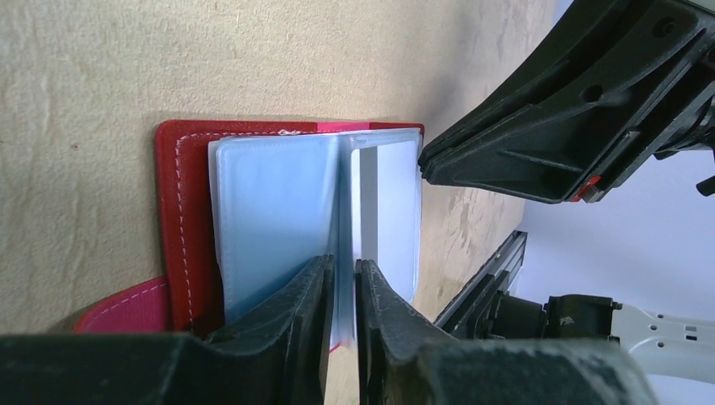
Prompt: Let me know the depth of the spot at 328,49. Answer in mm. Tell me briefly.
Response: The range from the camera to the spot at 328,49 is 138mm.

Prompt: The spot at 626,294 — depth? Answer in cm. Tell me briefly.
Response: Relative to the camera, the spot at 626,294 sits at a depth of 66.1cm.

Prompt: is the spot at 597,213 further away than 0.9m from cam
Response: no

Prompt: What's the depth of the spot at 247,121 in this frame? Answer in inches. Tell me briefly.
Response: The distance between the lens and the spot at 247,121 is 4.4in.

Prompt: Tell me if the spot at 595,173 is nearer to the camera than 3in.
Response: no

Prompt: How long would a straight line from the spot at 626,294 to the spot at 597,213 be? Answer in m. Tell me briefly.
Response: Going straight from the spot at 626,294 to the spot at 597,213 covers 0.159m.

